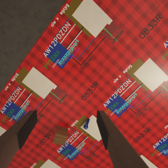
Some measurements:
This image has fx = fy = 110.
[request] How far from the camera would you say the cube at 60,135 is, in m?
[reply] 0.211
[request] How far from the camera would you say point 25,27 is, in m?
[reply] 0.961
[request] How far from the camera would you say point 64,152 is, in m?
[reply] 0.250
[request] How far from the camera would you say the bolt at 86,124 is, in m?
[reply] 0.227
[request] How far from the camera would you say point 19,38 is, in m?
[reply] 0.977
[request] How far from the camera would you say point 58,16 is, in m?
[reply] 0.183
